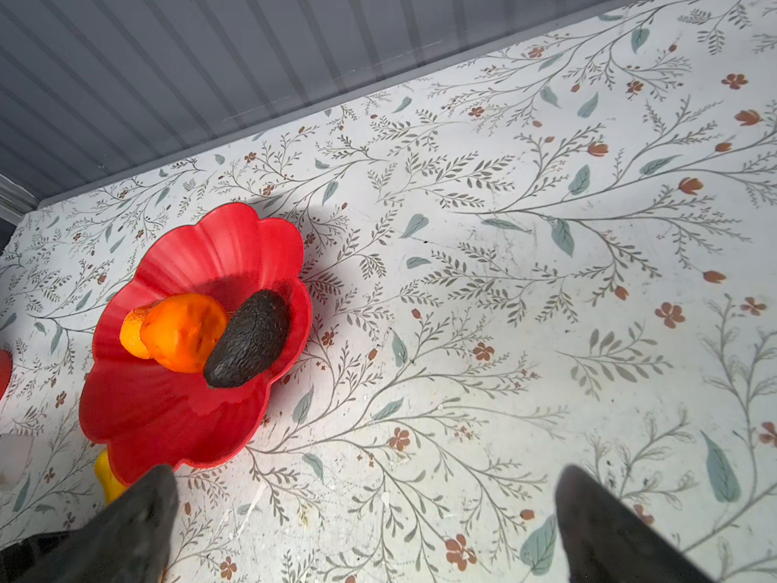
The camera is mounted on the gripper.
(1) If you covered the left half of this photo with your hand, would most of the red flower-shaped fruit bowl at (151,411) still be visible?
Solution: No.
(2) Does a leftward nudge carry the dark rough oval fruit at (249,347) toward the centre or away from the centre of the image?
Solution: Away from the centre.
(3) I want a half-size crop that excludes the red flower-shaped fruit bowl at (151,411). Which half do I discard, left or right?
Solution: Left.
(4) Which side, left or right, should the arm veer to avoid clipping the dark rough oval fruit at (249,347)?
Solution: Right.
